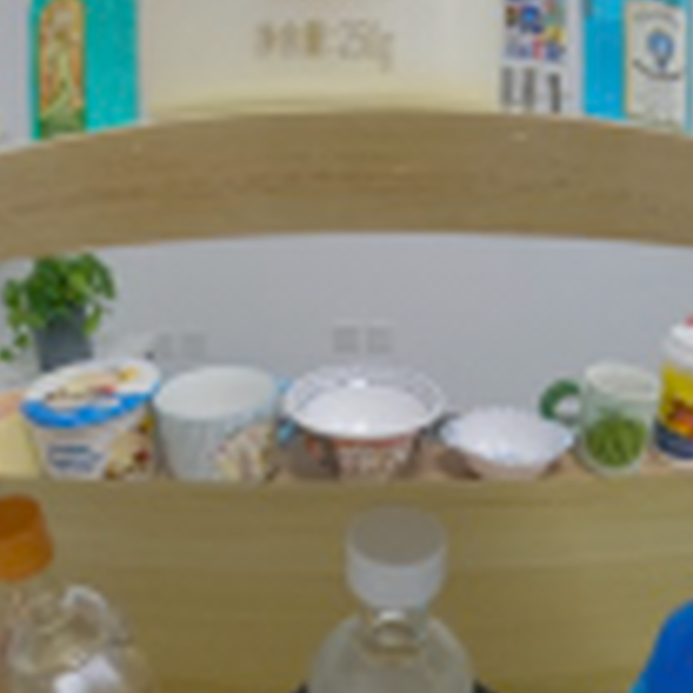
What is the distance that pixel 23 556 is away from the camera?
0.104 meters

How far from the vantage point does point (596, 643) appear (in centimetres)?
18.0

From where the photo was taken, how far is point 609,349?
1995 millimetres

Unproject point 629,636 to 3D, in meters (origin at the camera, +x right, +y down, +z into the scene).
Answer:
(0.107, 0.107, 0.181)

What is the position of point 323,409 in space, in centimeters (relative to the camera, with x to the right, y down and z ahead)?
(-2.3, 6.1, 56.3)

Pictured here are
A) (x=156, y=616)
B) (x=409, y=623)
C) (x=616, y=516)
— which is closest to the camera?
(x=409, y=623)

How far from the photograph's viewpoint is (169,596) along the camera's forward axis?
0.213 meters

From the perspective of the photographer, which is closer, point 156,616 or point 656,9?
point 656,9

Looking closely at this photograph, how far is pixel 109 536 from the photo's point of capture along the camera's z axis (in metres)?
0.250

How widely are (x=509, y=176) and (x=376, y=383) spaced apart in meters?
0.551

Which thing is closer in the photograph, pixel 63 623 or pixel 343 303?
pixel 63 623

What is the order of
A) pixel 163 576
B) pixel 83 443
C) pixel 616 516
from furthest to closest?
pixel 83 443 > pixel 616 516 > pixel 163 576

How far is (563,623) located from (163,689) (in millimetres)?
150

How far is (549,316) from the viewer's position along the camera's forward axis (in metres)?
1.962

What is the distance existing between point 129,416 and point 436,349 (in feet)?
5.232

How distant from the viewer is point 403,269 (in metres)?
1.922

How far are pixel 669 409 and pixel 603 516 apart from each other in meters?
0.369

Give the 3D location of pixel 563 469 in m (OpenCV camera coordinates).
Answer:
(0.227, 0.126, 0.572)

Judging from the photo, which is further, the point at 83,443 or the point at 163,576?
the point at 83,443

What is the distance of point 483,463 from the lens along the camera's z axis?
1.744 ft

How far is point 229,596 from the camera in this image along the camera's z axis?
0.703 feet

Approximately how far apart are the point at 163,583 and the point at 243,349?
6.044 feet
